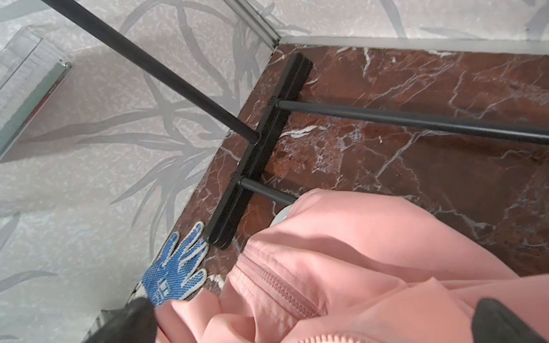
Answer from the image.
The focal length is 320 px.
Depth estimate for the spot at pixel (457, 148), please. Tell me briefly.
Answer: 38.5 cm or so.
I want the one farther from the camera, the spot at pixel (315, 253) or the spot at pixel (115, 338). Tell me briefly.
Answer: The spot at pixel (315, 253) sits farther back.
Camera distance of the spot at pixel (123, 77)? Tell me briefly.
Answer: Depth: 68.8 cm.
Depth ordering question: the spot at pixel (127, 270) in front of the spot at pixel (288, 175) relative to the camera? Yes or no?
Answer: no
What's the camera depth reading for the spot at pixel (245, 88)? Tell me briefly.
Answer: The camera is 84.5 cm from the spot at pixel (245, 88).
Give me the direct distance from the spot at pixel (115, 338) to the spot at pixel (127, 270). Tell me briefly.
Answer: ~81.2 cm
